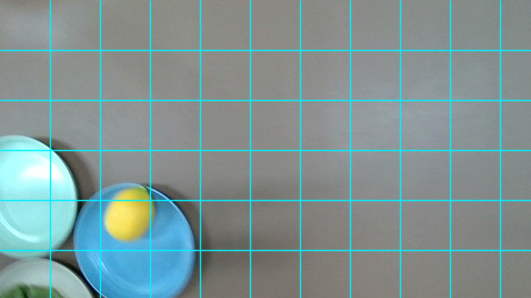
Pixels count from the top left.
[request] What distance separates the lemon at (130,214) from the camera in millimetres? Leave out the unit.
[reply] 505
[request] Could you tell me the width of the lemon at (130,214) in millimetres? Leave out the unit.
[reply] 63
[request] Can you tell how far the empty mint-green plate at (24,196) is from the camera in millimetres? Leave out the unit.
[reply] 589
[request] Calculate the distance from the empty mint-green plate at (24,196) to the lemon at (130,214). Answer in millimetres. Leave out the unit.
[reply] 233
